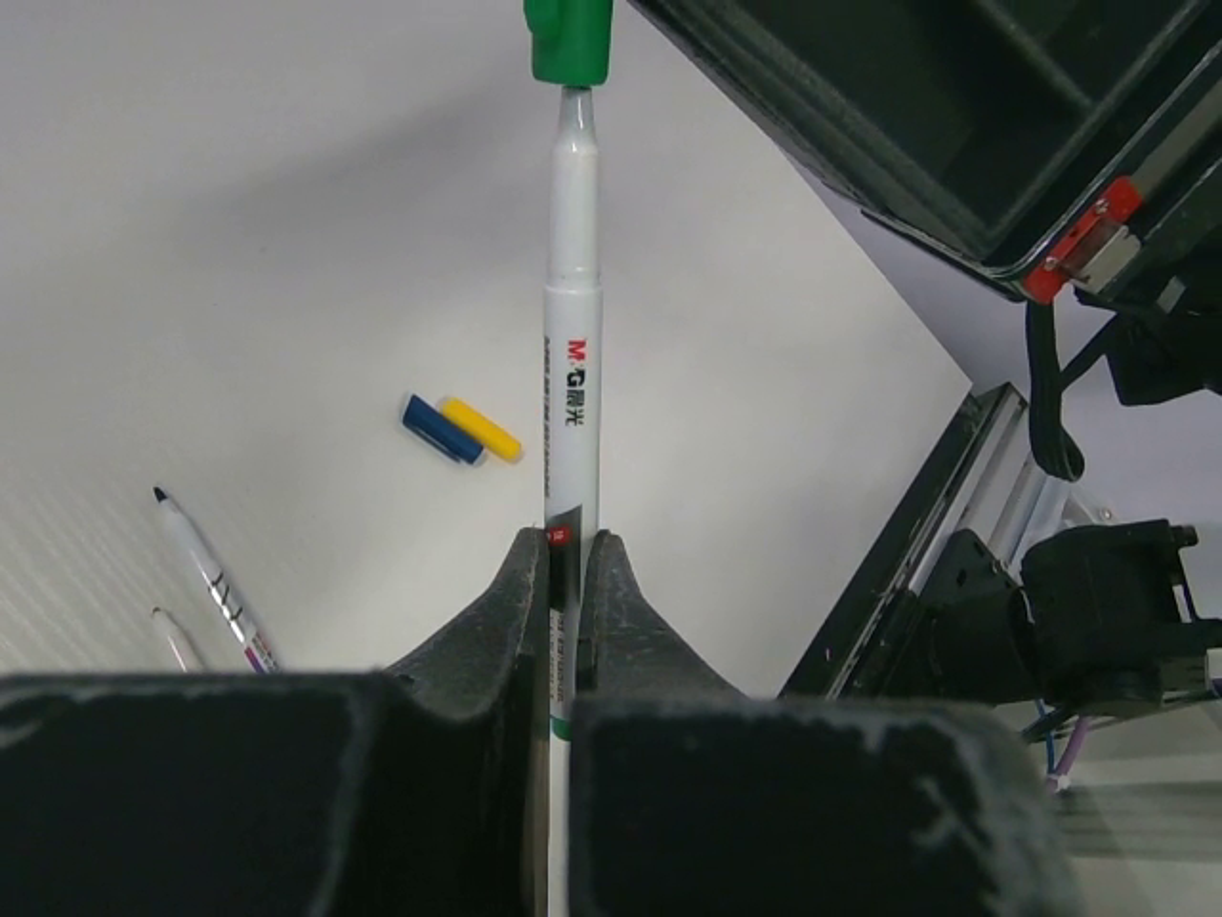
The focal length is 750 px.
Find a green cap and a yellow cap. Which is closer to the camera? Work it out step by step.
Green cap: pixel (569, 29), depth ~ 10.4 cm
Yellow cap: pixel (455, 411), depth ~ 35.5 cm
Depths: 10.4 < 35.5
Closer to the camera: green cap
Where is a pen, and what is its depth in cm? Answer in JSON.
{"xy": [184, 535], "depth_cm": 28.0}
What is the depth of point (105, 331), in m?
0.30
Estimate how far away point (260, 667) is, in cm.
27.5
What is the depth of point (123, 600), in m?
0.26
